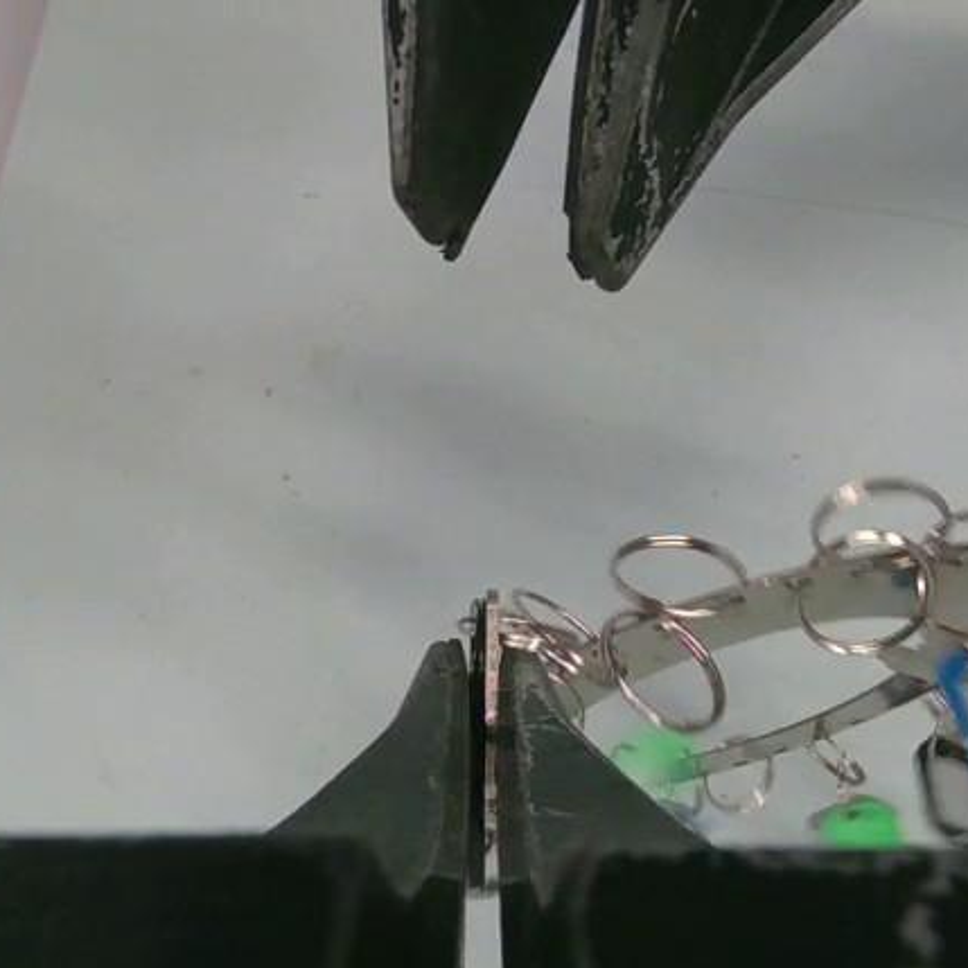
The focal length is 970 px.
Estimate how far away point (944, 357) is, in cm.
38.4
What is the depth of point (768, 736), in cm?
40.6
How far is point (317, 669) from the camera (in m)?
0.49
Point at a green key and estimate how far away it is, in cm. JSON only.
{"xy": [869, 813], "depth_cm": 39.0}
